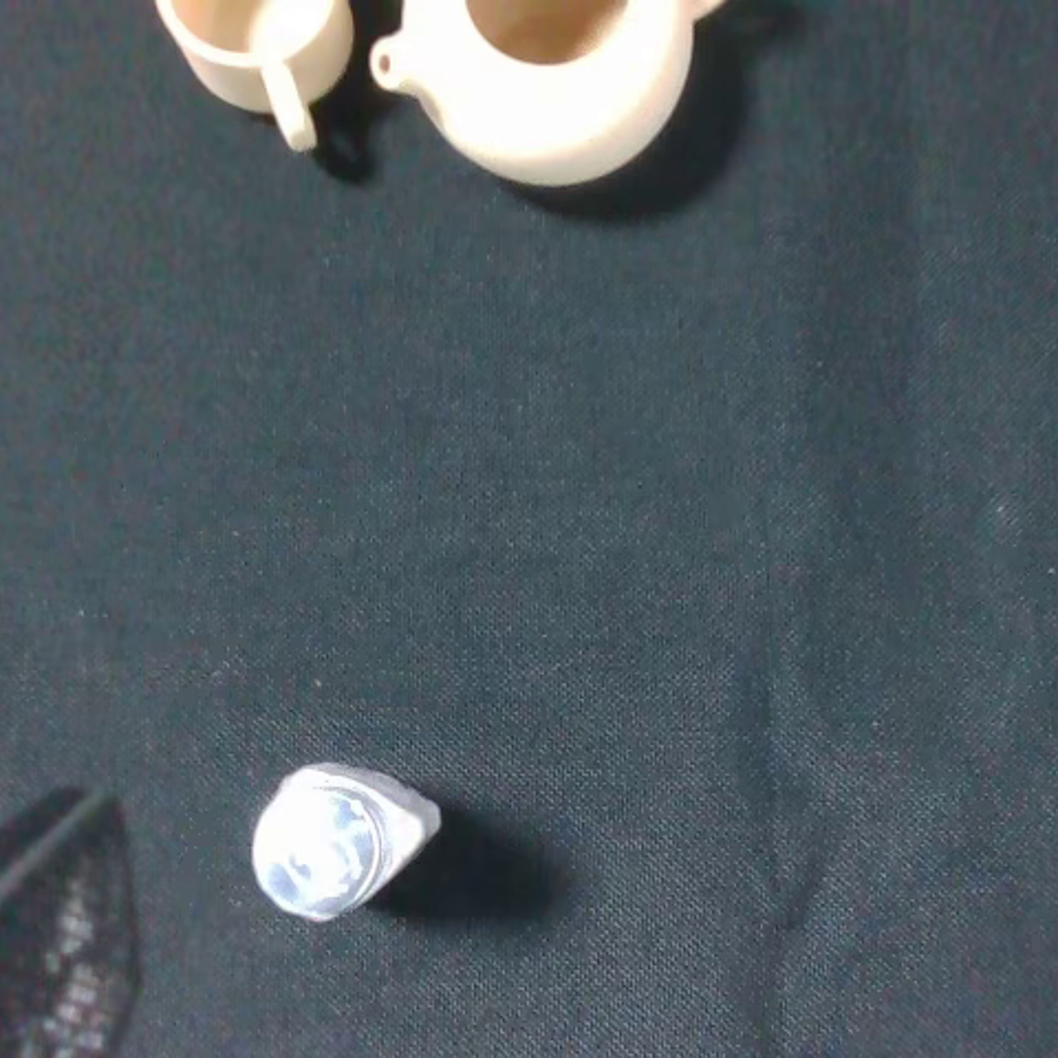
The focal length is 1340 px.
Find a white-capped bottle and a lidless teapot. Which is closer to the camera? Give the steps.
White-capped bottle: at (336, 838), depth ≈ 33.1 cm
Lidless teapot: at (552, 78), depth ≈ 38.8 cm
Comparison: 33.1 < 38.8
Closer: white-capped bottle
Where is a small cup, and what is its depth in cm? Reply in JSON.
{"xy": [261, 45], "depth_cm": 44.4}
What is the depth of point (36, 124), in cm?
44.0
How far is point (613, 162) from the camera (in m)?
0.42
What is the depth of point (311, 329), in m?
0.43
